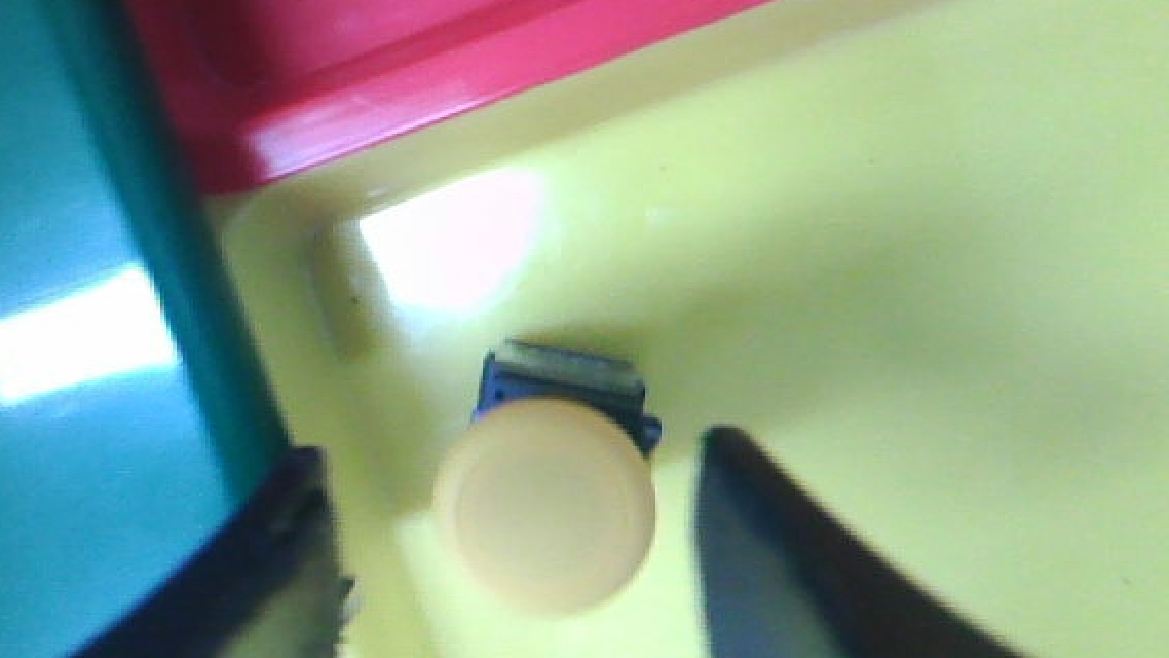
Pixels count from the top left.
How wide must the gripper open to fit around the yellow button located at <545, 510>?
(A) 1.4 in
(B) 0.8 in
(A)
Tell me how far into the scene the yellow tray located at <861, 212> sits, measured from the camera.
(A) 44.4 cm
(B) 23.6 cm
(B)
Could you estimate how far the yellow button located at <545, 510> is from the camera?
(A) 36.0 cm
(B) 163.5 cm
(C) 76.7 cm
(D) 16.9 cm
(D)
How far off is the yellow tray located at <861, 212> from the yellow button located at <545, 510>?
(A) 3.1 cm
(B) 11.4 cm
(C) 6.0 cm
(B)
